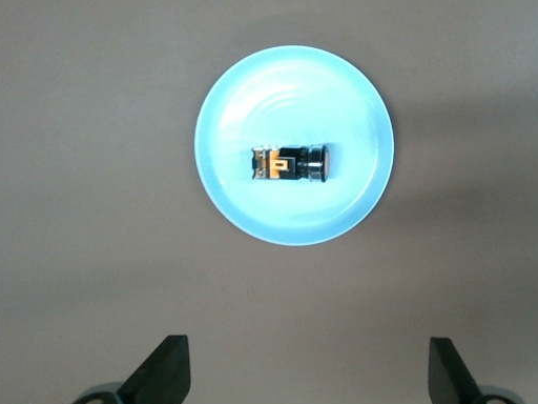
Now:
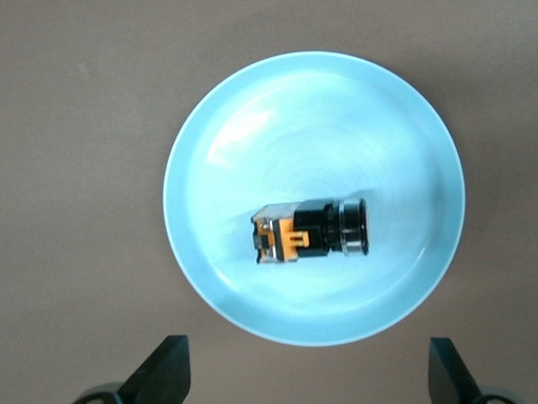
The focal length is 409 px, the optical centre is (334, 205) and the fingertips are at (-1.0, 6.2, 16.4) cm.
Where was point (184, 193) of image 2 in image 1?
[208, 130]
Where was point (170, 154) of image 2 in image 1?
[204, 102]
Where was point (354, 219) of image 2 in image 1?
[317, 157]
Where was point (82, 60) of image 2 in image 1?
[153, 33]
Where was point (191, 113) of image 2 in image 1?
[221, 76]
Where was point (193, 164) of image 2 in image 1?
[217, 112]
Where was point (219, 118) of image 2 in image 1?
[238, 82]
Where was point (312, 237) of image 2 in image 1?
[289, 164]
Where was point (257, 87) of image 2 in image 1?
[266, 65]
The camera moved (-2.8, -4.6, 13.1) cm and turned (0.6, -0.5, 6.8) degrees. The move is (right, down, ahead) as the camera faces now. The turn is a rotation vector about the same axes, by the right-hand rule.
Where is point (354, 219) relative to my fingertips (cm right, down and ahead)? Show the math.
Match in image 1: (317, 157)
Lens distortion: small
Corrected for the turn = (317, 157) rotated by (-0.6, 0.5, -6.8) degrees = (315, 163)
Disparity in y = 163 − 219 = -56 px
Pixels from centre = 163 − 205 = -42 px
Depth = (focal length × move down − pixels from centre × move ahead) ÷ disparity = (409 × (-4.6) − (-42) × 13.1) ÷ (-56) = (-1881.4 − (-550.2)) ÷ (-56) = -1331.2 ÷ (-56) = 23.8 cm
Right of the camera = (x − centre x) × depth ÷ focal length = (354 − 334) × 23.8 ÷ 409 = 1.2 cm
Down from the camera = (y − centre y) × depth ÷ focal length = (219 − 205) × 23.8 ÷ 409 = 0.8 cm
Offset = (right, down, depth) − fingertips = (1.2, 0.8, 23.8) − (-1.0, 6.2, 16.4) = (2.2, -5.4, 7.4) cm
Between the fingers? no
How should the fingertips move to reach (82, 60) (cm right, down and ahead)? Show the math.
Match in image 1: (153, 33)
Lens distortion: small
Corrected for the turn = (153, 33) rotated by (-0.6, 0.5, -6.8) degrees = (139, 61)
Disparity in x = 139 − 82 = 57 px
Pixels from centre = 139 − 334 = -195 px
Depth = (focal length × move right − pixels from centre × move ahead) ÷ disparity = (409 × (-2.8) − (-195) × 13.1) ÷ 57 = (-1145.2 − (-2554.5)) ÷ 57 = 1409.3 ÷ 57 = 24.7 cm
Right of the camera ≈ -15.5 cm
Down from the camera ≈ -8.8 cm
Offset = (right, down, depth) − fingertips = (-15.5, -8.8, 24.7) − (-1.0, 6.2, 16.4) = (-14.5, -15.0, 8.3) cm
Between the fingers? no
